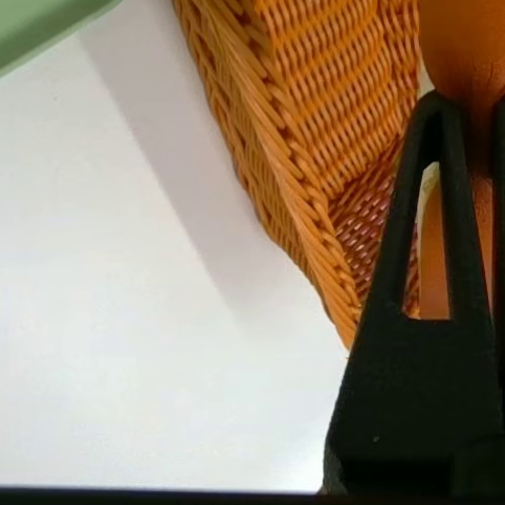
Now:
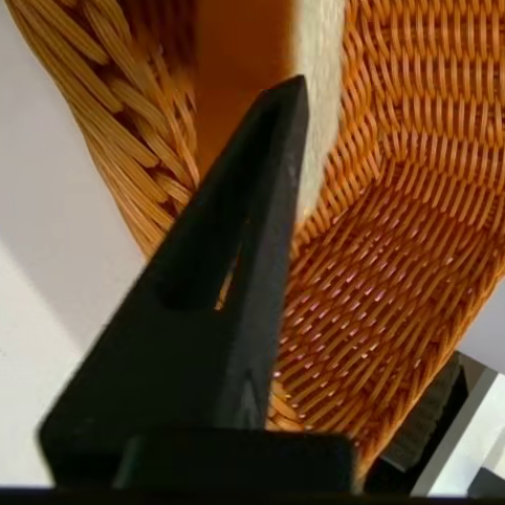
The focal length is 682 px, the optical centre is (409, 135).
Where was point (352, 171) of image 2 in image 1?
[380, 126]
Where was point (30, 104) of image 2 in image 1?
[165, 67]
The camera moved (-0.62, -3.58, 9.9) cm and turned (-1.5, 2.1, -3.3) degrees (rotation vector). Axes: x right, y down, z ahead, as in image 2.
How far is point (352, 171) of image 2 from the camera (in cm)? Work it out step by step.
Same point in image 1: (380, 126)
Lens distortion: small
Corrected for the turn = (380, 126) rotated by (1.5, -2.1, 3.3) degrees = (356, 106)
Parallax in y = 106 − 171 = -65 px
Pixels from centre = 106 − 135 = -29 px
Depth = (focal length × move down − pixels from centre × move ahead) ÷ parallax = (682 × (-3.58) − (-29) × 9.9) ÷ (-65) = (-2441.56 − (-287.1)) ÷ (-65) = -2154.46 ÷ (-65) = 33.1 cm
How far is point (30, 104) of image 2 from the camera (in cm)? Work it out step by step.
Same point in image 1: (165, 67)
Lens distortion: small
Corrected for the turn = (165, 67) rotated by (1.5, -2.1, 3.3) degrees = (141, 33)
Parallax in x = 141 − 30 = 111 px
Pixels from centre = 141 − 409 = -268 px
Depth = (focal length × move right − pixels from centre × move ahead) ÷ parallax = (682 × (-0.62) − (-268) × 9.9) ÷ 111 = (-422.84 − (-2653.2)) ÷ 111 = 2230.36 ÷ 111 = 20.1 cm
